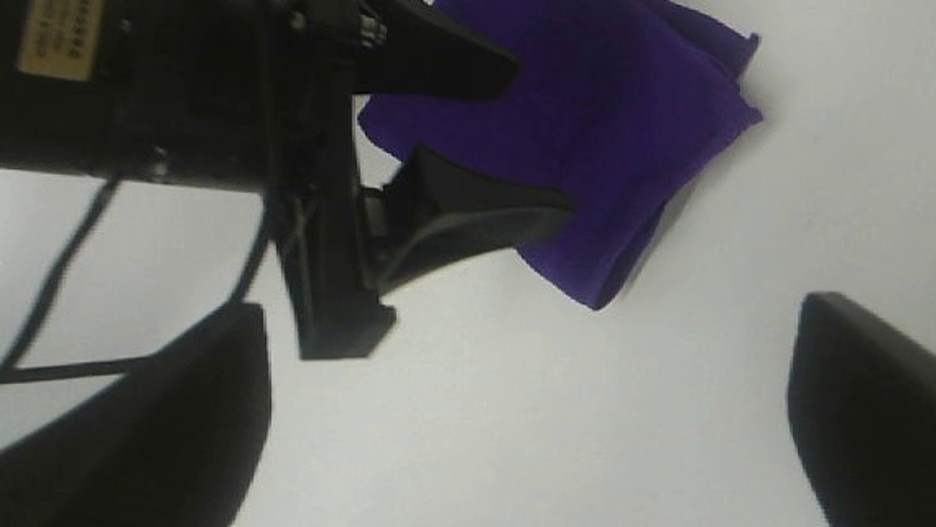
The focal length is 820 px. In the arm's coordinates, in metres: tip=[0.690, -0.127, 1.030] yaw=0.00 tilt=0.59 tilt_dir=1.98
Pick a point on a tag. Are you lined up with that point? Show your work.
Tag: pixel (63, 25)
Spot straight below the gripper: (663, 311)
Error right in the picture ≈ -0.133 m
Error up in the picture ≈ 0.076 m
Picture right, in the arm's axes = (cos(yaw), sin(yaw)) = (cos(0.00), sin(0.00)) = (1.000, 0.000)
Picture up, in the arm's axes = (-sin(yaw), cos(yaw)) = (0.000, 1.000)
Move = error right × picture right + error up × picture up = -0.133 × (1.000, 0.000) + 0.076 × (0.000, 1.000) = (-0.133, 0.076) m
Goal = tip + move = (0.690, -0.127) + (-0.133, 0.076) = (0.557, -0.051) m
Length of the move = √((-0.133)² + 0.076²) = 0.153 m
Lined up (within 0.02 m)? 0.153 ≥ 0.02, so no
